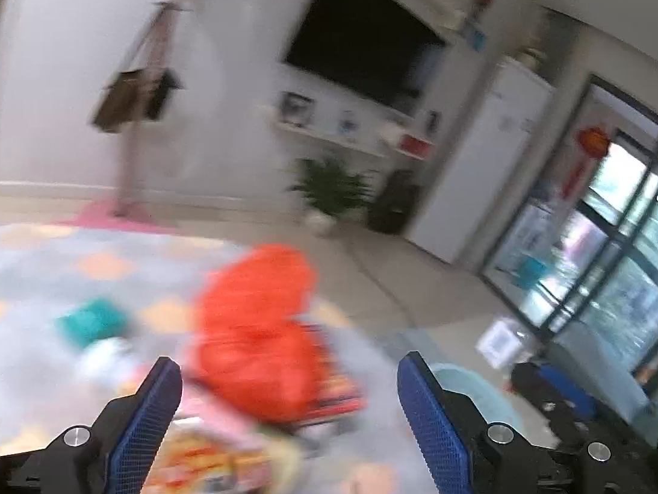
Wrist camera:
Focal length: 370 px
1. Does the crumpled red plastic bag at (254, 332) measure wider than 5 centimeters across?
yes
2. Give me the range from the camera to the crumpled red plastic bag at (254, 332).
~24.4 centimeters
3. Could you tell me how far apart the teal packet at (91, 320) and the crumpled red plastic bag at (254, 332) really are?
~13.8 centimeters
